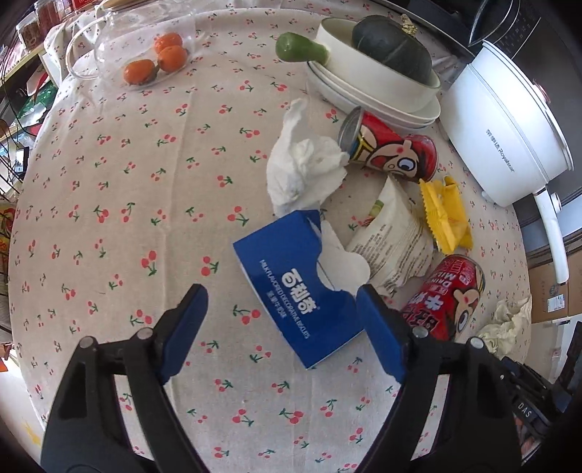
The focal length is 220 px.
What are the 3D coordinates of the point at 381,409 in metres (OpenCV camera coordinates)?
(0.082, 0.148, 0.124)

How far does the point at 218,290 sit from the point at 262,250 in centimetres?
4.3

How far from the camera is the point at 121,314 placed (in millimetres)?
121

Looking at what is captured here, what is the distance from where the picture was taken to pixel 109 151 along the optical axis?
0.514 ft

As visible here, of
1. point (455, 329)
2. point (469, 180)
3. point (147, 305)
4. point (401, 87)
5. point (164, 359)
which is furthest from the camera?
point (469, 180)

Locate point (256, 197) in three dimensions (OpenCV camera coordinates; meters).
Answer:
(-0.018, -0.024, 0.167)

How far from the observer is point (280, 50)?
14.9 cm

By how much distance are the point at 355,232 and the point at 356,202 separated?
1.08 inches

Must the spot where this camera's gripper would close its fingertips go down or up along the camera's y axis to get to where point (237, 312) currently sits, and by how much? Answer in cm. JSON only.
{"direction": "down", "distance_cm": 2.0}

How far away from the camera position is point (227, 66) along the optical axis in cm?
21.1

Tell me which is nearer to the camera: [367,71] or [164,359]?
[164,359]

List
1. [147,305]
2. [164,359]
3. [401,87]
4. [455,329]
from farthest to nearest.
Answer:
1. [401,87]
2. [147,305]
3. [455,329]
4. [164,359]

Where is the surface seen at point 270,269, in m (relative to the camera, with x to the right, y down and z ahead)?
(-0.006, 0.023, 0.128)

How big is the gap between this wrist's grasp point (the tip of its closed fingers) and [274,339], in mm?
40

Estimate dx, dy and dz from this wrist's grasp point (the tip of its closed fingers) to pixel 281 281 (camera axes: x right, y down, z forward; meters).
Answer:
(0.000, -0.005, -0.004)

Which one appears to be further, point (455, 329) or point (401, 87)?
point (401, 87)

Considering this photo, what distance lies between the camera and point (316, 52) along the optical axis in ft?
0.505

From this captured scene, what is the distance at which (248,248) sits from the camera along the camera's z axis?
5.10 inches

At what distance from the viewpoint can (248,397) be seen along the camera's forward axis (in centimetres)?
12.0

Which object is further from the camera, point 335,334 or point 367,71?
point 367,71

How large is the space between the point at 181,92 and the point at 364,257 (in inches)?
9.46

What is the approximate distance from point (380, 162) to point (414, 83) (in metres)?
0.089

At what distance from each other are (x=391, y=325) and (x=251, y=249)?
0.086 meters

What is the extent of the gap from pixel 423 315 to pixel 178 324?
131mm

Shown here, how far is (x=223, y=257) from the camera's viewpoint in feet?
0.489

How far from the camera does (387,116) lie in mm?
171

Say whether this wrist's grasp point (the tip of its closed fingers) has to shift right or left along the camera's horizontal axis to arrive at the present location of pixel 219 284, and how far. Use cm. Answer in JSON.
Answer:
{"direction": "left", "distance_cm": 4.1}
